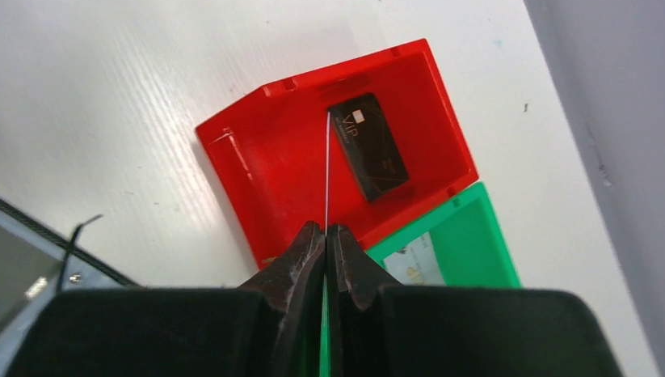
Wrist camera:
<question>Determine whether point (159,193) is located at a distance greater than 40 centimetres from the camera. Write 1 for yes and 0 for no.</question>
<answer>0</answer>
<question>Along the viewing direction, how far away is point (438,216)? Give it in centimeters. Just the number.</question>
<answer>25.5</answer>
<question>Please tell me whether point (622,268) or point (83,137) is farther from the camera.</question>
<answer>point (622,268)</answer>
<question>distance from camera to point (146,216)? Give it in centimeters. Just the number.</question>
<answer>24.6</answer>
